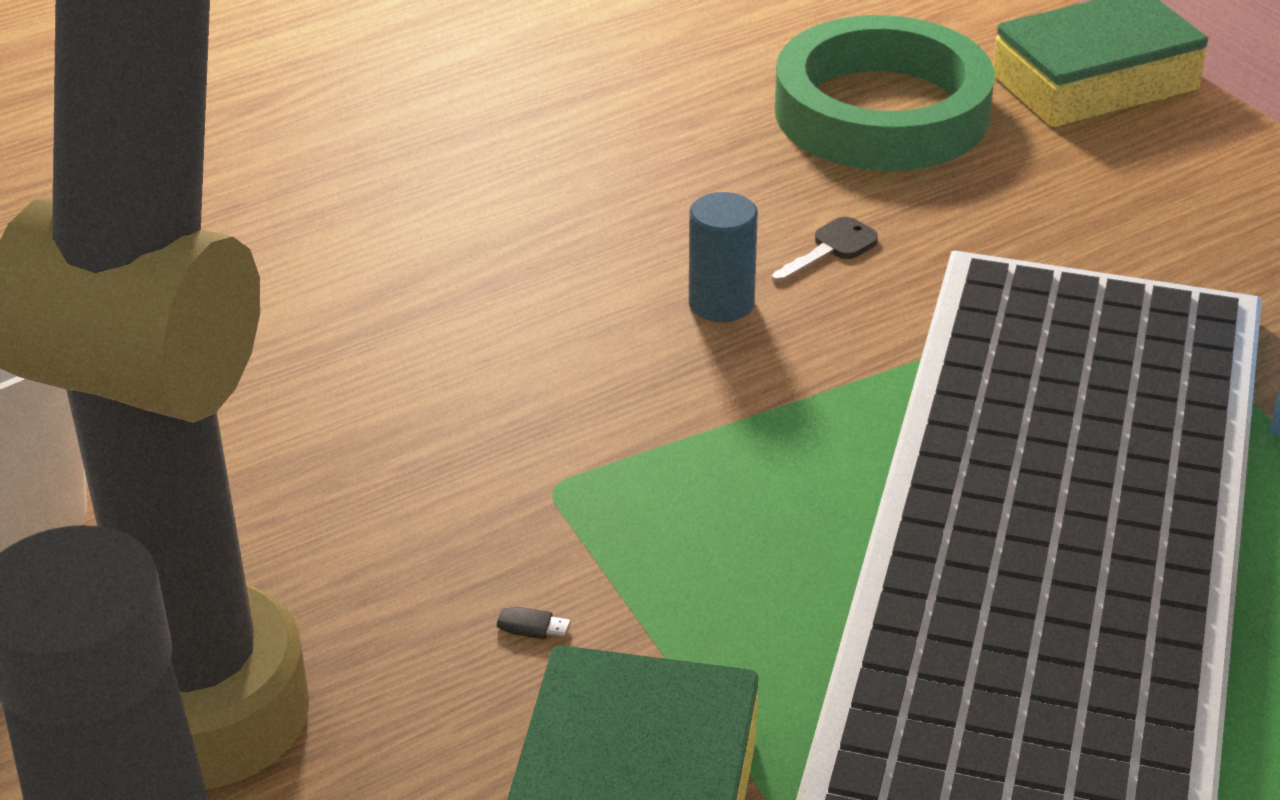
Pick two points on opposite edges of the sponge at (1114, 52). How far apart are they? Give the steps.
True size ≈ 9.7 cm
Opposite edges: (1000, 81), (1200, 31)
Apparent size = √((1200 − 1000)² + (81 − 31)²) = 206 px
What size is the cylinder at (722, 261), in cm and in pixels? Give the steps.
True size ≈ 5.4 cm
Opposite edges: (722, 321), (723, 192)
Apparent size = √((723 − 722)² + (321 − 192)²) = 129 px
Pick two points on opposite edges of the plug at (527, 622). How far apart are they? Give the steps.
True size ≈ 2.5 cm
Opposite edges: (498, 617), (568, 629)
Apparent size = √((568 − 498)² + (629 − 617)²) = 71 px
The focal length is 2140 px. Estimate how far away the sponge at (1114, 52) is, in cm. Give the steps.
Depth = focal length × true size / apparent size = 2140 × 9.7 / 206 = 100.8 cm
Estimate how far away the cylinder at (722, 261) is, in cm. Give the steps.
Depth = focal length × true size / apparent size = 2140 × 5.4 / 129 = 89.6 cm
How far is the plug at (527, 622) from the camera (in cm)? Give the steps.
Depth = focal length × true size / apparent size = 2140 × 2.5 / 71 = 75.4 cm
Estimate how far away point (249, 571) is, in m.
0.79
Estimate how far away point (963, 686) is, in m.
0.72
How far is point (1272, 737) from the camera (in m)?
0.72
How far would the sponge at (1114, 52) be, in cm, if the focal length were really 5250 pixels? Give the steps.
Depth = focal length × true size / apparent size = 5250 × 9.7 / 206 = 247.2 cm
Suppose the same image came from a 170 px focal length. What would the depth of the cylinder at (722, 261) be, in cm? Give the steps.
Depth = focal length × true size / apparent size = 170 × 5.4 / 129 = 7.1 cm
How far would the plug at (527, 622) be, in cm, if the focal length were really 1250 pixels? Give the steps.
Depth = focal length × true size / apparent size = 1250 × 2.5 / 71 = 44.0 cm
